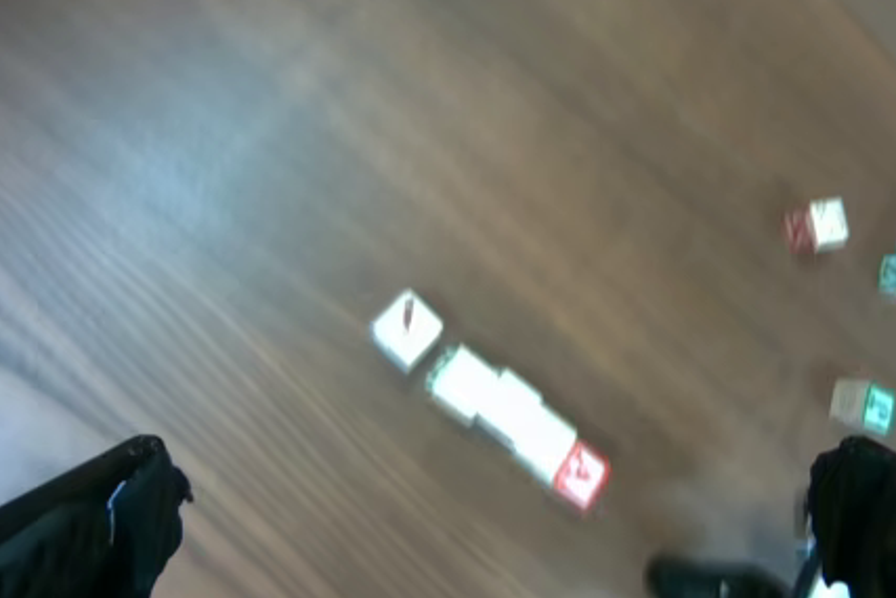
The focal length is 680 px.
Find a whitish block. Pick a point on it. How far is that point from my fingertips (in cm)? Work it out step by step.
Where the fingertips would meet: pixel (501, 471), depth ≈ 9.5 cm
Whitish block: pixel (408, 326), depth ≈ 38.8 cm
Ahead = object depth - fingertip depth = 38.8 - 9.5 = 29.3 cm
Right of the fingertips ≈ -5.6 cm
Down from the fingertips ≈ 2.1 cm
Straight-line distance = √(ahead² + right² + down²) = √(29.3² + (-5.6)² + 2.1²) = 29.9 cm
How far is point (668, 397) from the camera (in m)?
0.467
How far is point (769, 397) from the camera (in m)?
0.493
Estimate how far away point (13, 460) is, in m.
0.345
